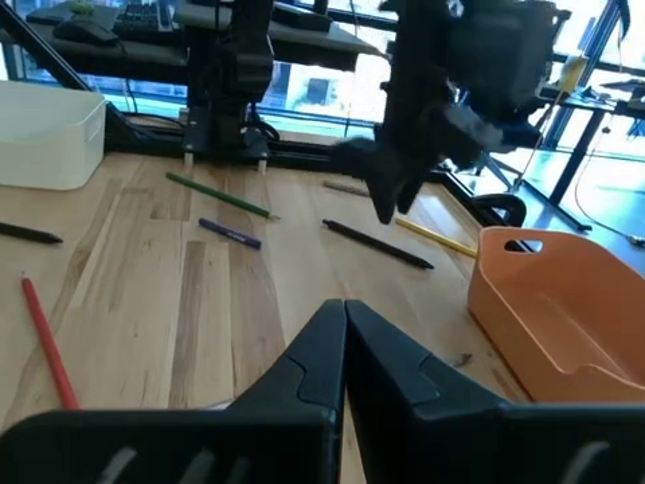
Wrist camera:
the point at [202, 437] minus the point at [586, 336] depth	-41.0 cm
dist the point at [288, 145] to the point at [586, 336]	48.8 cm
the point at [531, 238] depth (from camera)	46.1 cm
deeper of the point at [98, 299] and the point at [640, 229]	the point at [640, 229]
